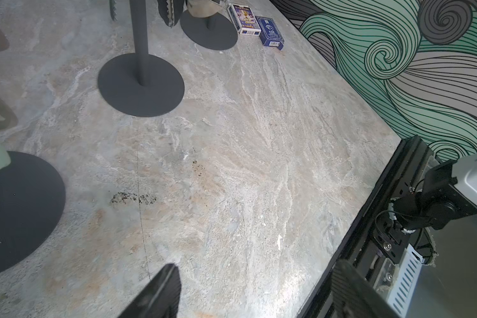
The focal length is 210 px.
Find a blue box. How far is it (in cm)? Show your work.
Pixel: (271, 39)
Edge pixels: (260, 16), (275, 47)
Size in the image = sqrt((275 - 260)**2 + (47 - 16)**2) = 34 px
Actual size ~ 10.2 cm
Distance = focal length * actual size / size in the image = 210 * 10.2 / 34 = 63.0 cm
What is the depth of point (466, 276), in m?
0.48
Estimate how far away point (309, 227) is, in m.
0.39
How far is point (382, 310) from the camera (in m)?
0.07
